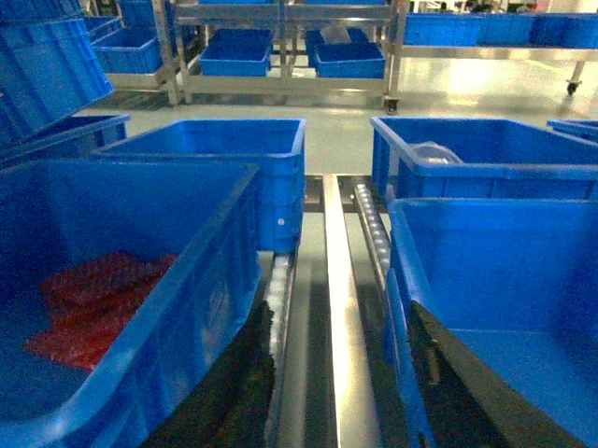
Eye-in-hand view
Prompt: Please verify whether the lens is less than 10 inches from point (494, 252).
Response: Nope.

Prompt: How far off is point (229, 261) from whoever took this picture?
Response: 391 millimetres.

